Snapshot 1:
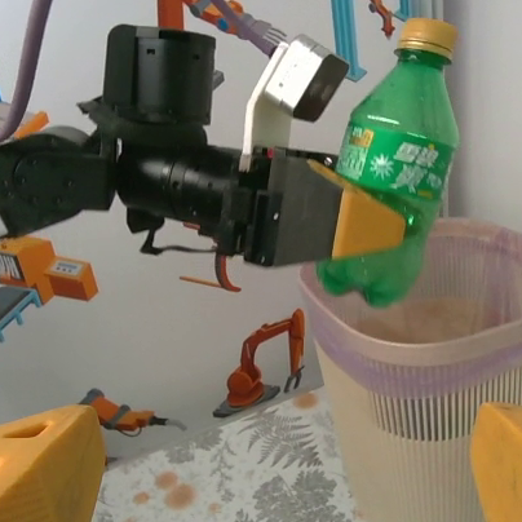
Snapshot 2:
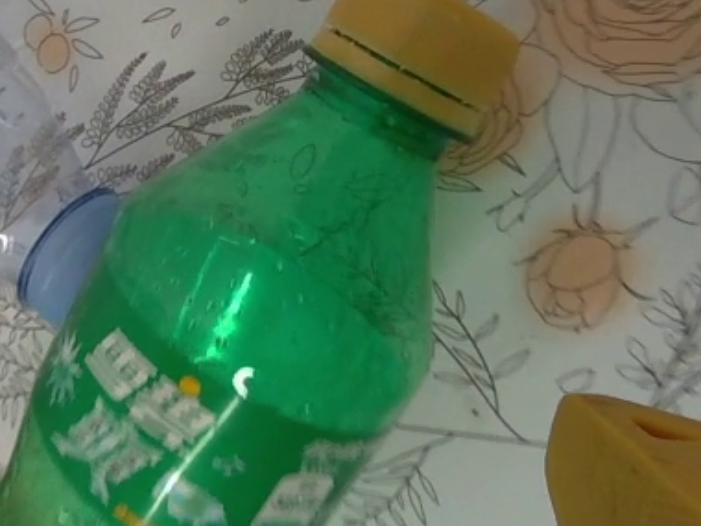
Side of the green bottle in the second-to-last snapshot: right.
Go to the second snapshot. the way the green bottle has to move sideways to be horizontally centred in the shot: right.
